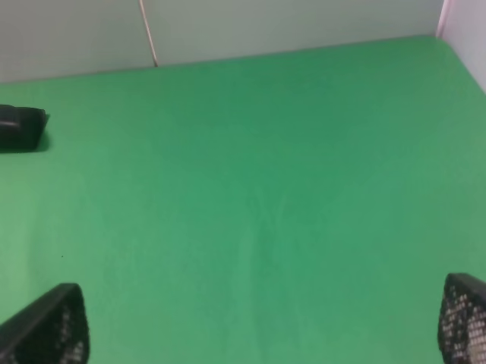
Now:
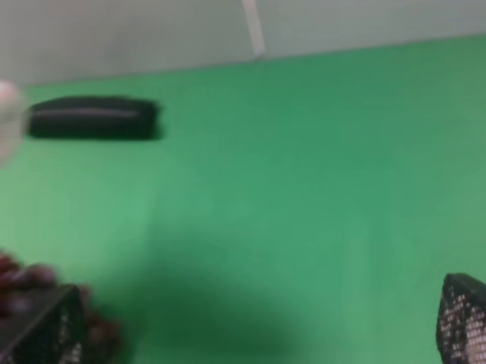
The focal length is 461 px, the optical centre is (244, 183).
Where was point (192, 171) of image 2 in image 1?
[83, 184]
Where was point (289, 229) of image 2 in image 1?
[185, 237]
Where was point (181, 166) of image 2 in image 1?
[70, 179]
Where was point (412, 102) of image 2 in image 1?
[299, 109]
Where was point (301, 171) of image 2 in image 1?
[196, 179]
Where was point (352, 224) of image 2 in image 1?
[246, 228]
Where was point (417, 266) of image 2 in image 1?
[306, 263]
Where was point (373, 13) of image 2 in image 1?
[261, 24]
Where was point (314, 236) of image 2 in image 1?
[210, 242]
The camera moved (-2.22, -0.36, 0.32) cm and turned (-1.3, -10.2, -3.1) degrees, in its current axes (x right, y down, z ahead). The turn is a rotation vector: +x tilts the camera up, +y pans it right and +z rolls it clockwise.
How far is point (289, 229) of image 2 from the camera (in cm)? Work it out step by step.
Match in image 1: (185, 237)
Lens distortion: small
Corrected for the turn = (185, 237) rotated by (1.3, 10.2, 3.1) degrees = (265, 225)
Disparity in x = 265 - 289 = -24 px
Pixels from centre = 265 - 244 = 21 px
Depth = (focal length * move right - pixels from centre * move ahead) / disparity = (461 * (-2.22) - 21 * 0.32) / (-24) = (-1023.42 - 6.72) / (-24) = -1030.14 / (-24) = 42.9 cm
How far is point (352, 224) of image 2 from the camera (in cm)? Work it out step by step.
Match in image 1: (246, 228)
Lens distortion: small
Corrected for the turn = (246, 228) rotated by (1.3, 10.2, 3.1) degrees = (327, 220)
Disparity in x = 327 - 352 = -25 px
Pixels from centre = 327 - 244 = 83 px
Depth = (focal length * move right - pixels from centre * move ahead) / disparity = (461 * (-2.22) - 83 * 0.32) / (-25) = (-1023.42 - 26.56) / (-25) = -1049.98 / (-25) = 42.0 cm
